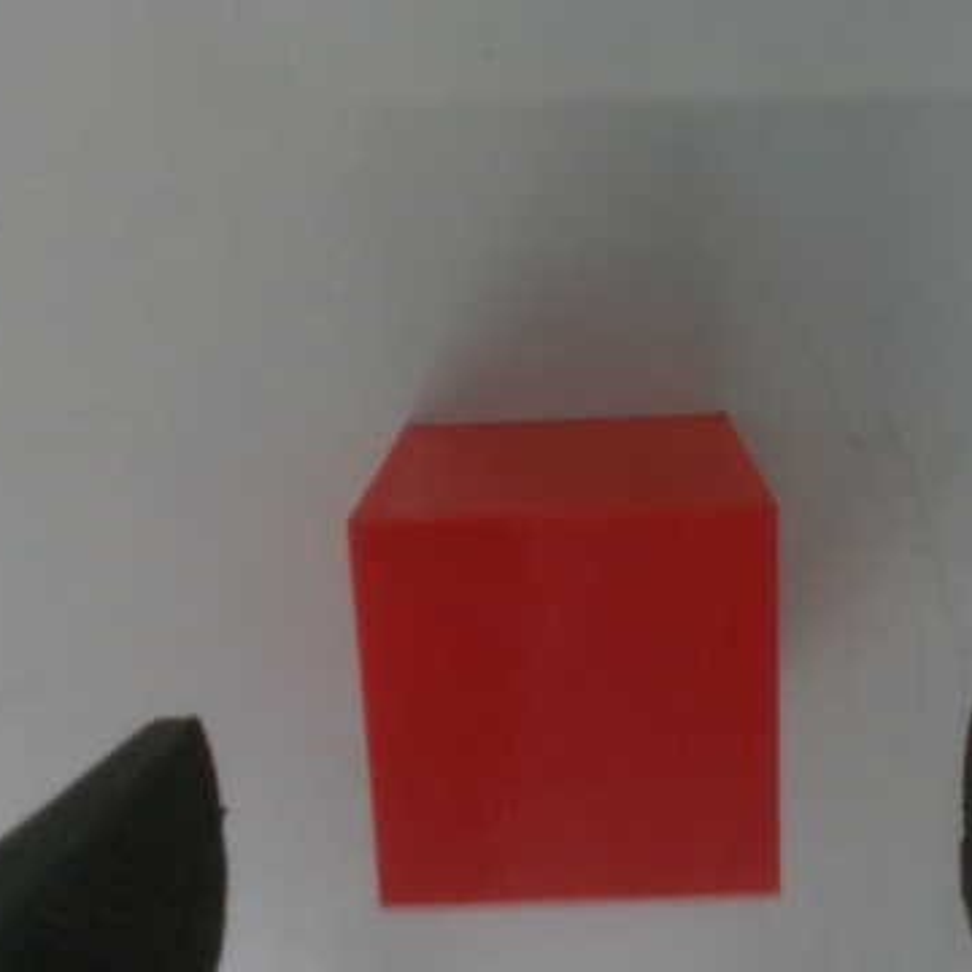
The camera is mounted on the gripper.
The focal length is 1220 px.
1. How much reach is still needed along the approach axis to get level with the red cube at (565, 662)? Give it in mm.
26 mm
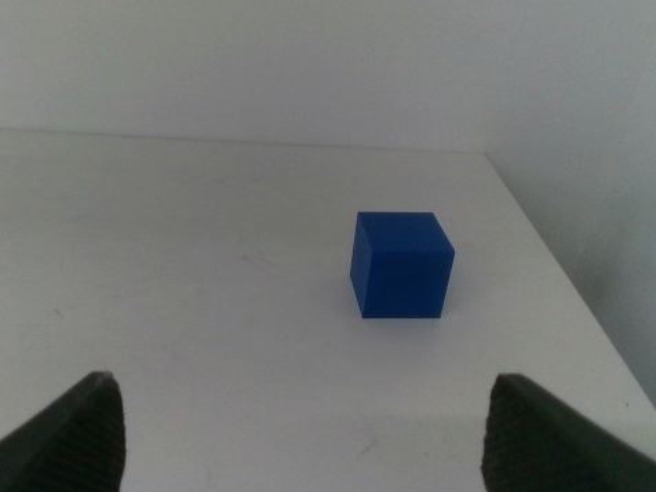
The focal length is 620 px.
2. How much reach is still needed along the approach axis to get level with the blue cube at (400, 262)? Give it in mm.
253 mm
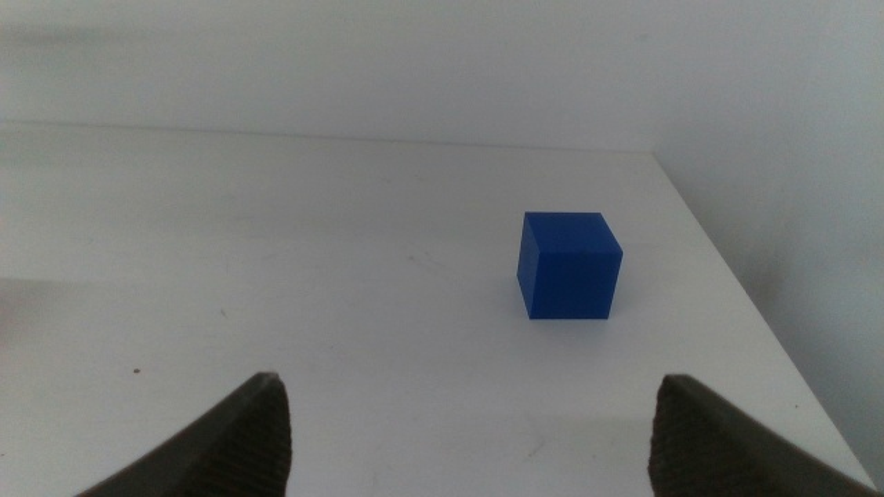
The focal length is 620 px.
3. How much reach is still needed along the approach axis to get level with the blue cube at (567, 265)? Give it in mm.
254 mm
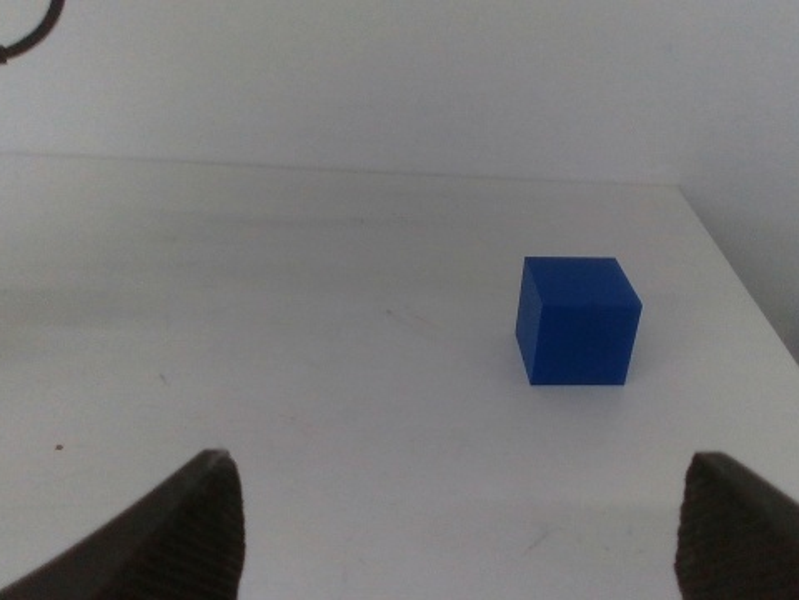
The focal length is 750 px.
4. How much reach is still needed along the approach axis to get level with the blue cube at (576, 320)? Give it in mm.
255 mm
